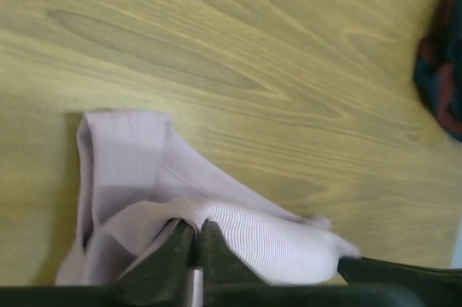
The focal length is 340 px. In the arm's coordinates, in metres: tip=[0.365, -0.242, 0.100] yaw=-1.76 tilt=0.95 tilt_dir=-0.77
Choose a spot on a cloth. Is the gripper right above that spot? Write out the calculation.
Cloth: pixel (146, 181)
Spot straight below the gripper: (136, 205)
Gap right in the picture ≈ 0.008 m
Gap up in the picture ≈ 0.014 m
Picture right, in the arm's axes = (cos(yaw), sin(yaw)) = (cos(-1.76), sin(-1.76)) = (-0.188, -0.982)
Picture up, in the arm's axes = (-sin(yaw), cos(yaw)) = (0.982, -0.188)
Move = gap right * picture right + gap up * picture up = 0.008 * (-0.188, -0.982) + 0.014 * (0.982, -0.188) = (0.012, -0.010) m
Target = tip + move = (0.365, -0.242) + (0.012, -0.010) = (0.377, -0.252) m
Length of the move = sqrt(0.012^2 + (-0.010)^2) = 0.016 m
Lined up (within 0.02 m)? 0.016 < 0.02, so yes
